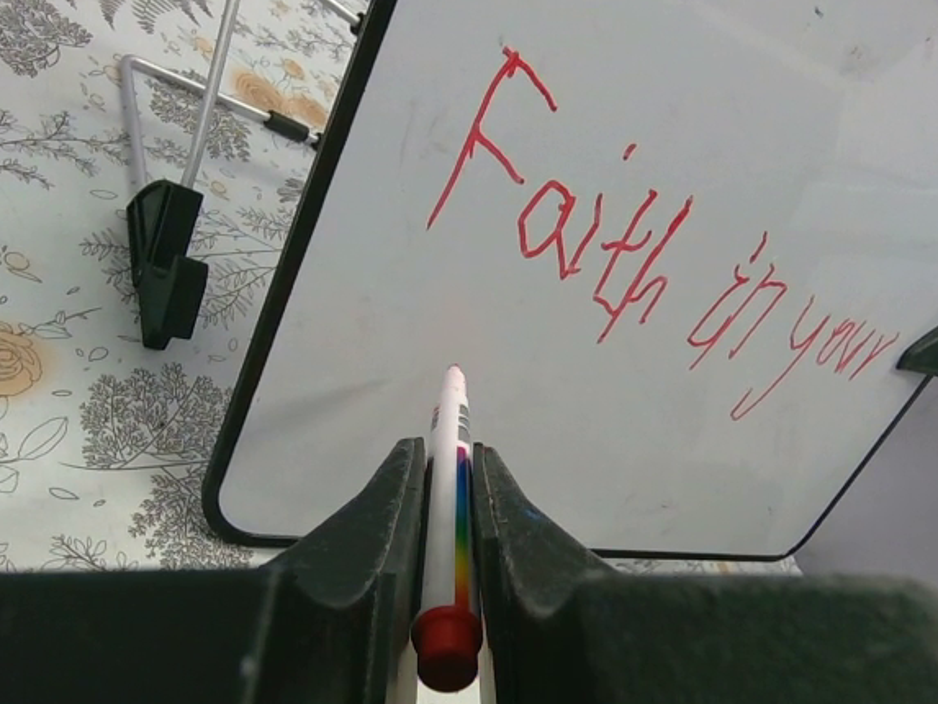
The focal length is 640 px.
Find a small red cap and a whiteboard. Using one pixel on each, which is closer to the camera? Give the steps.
Small red cap: at (447, 632), depth ≈ 8.6 cm
Whiteboard: at (789, 136), depth ≈ 26.1 cm
Comparison: 8.6 < 26.1
Closer: small red cap
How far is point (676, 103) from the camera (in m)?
0.233
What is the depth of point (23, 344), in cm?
22.1
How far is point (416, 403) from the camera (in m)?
0.261
